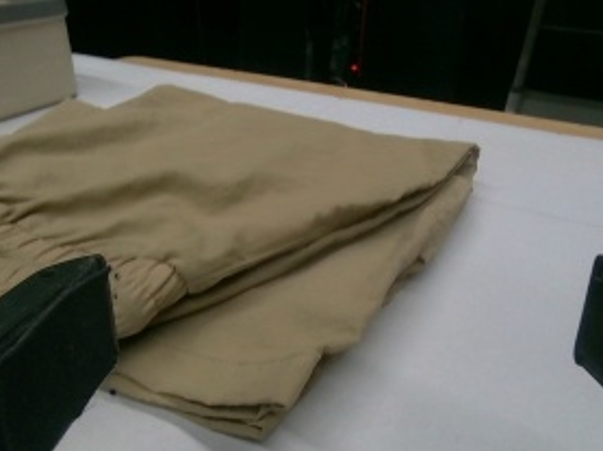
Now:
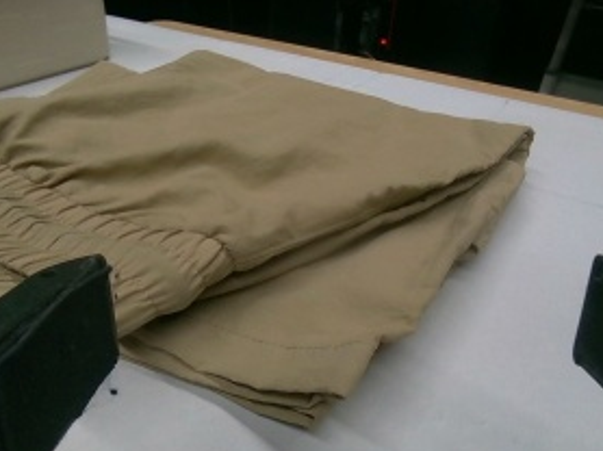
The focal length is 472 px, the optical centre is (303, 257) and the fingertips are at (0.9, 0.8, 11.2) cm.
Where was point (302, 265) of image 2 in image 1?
[257, 285]
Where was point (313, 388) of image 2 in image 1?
[258, 399]
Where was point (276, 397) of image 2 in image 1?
[227, 412]
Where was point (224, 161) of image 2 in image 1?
[184, 189]
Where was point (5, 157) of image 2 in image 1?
out of view
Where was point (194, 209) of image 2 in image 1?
[152, 236]
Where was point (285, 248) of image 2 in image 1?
[235, 269]
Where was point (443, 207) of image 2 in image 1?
[394, 223]
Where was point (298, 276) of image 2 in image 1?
[252, 296]
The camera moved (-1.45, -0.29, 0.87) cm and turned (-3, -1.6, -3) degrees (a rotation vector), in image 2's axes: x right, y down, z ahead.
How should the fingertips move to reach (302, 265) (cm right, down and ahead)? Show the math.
In image 1: (257, 285)
Lens distortion: small
Without the rotation = (257, 285) rotated by (3, 1.6, 3) degrees = (270, 258)
Shift in x = 270 - 302 = -32 px
Pixels from centre = 270 - 303 = -33 px
Depth = (focal length * move right - pixels from centre * move ahead) / shift = (472 * (-1.45) - (-33) * 0.87) / (-32) = (-684.4 - (-28.71)) / (-32) = -655.69 / (-32) = 20.5 cm
Right of the camera = (x - centre x) * depth / focal length = (302 - 303) * 20.5 / 472 = 0.0 cm
Down from the camera = (y - centre y) * depth / focal length = (265 - 257) * 20.5 / 472 = 0.3 cm
From the fingertips = (right, down, depth) - fingertips = (0.0, 0.3, 20.5) - (0.9, 0.8, 11.2) = (-0.9, -0.5, 9.3) cm
Is that point where the fingertips would close? no
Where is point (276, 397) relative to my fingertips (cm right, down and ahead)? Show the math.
In image 1: (227, 412)
Lens distortion: small
Without the rotation = (227, 412) rotated by (3, 1.6, 3) degrees = (234, 381)
Shift in x = 234 - 276 = -42 px
Pixels from centre = 234 - 303 = -69 px
Depth = (focal length * move right - pixels from centre * move ahead) / shift = (472 * (-1.45) - (-69) * 0.87) / (-42) = (-684.4 - (-60.03)) / (-42) = -624.37 / (-42) = 14.9 cm
Right of the camera = (x - centre x) * depth / focal length = (276 - 303) * 14.9 / 472 = -0.9 cm
Down from the camera = (y - centre y) * depth / focal length = (397 - 257) * 14.9 / 472 = 4.4 cm
From the fingertips = (right, down, depth) - fingertips = (-0.9, 4.4, 14.9) - (0.9, 0.8, 11.2) = (-1.8, 3.6, 3.7) cm
Is that point where the fingertips would close? no
